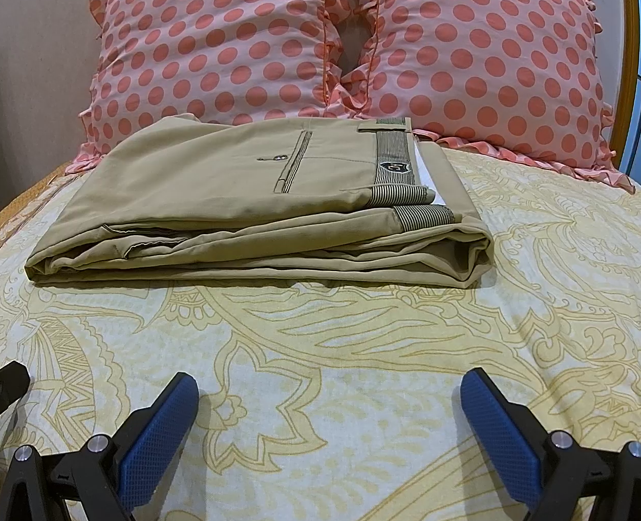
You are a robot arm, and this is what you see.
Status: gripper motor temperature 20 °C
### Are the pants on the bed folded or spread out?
Folded

### Estimate the camera's range to the surface at (435, 91). Answer in cm.
34.6 cm

### How far is the khaki pants at (239, 207) from me, looking through this camera in cm?
16.6 cm

### distance camera the striped waistband at (395, 156)
Answer in cm.
26.0 cm

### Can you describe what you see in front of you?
A pair of khaki pants lies on a bed covered with a cream and yellow patterned sheet. Behind it are two pink pillows with polka dots and ruffled edges. Parts of my black gripper with blue pads show at the bottom of the view.

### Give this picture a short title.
Khaki Pants on a Patterned Bed

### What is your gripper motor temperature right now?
My gripper motor temperature is 20 °C.

